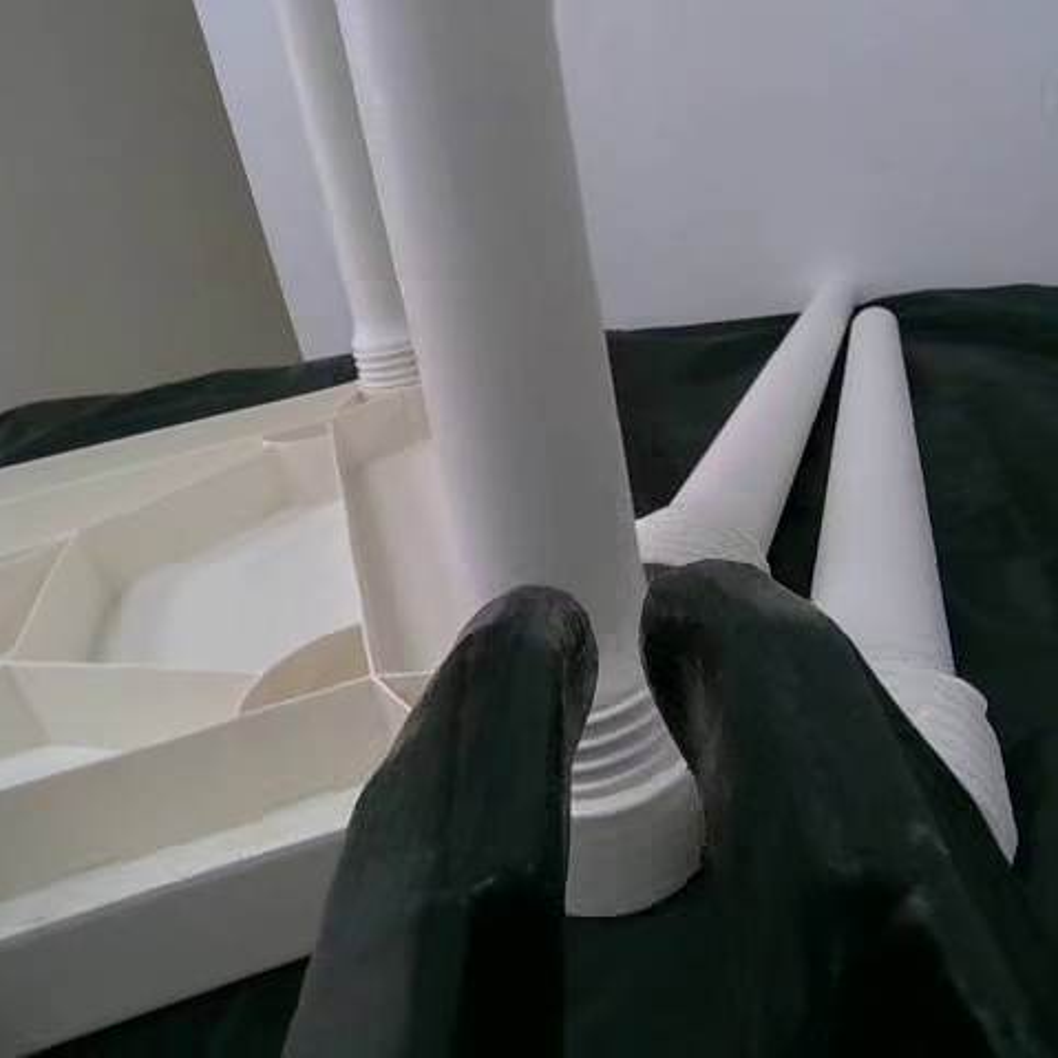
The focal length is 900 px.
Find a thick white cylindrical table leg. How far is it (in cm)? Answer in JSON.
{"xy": [460, 87], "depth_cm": 12.9}
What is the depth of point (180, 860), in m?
0.181
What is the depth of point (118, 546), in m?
0.335
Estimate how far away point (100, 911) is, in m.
0.170
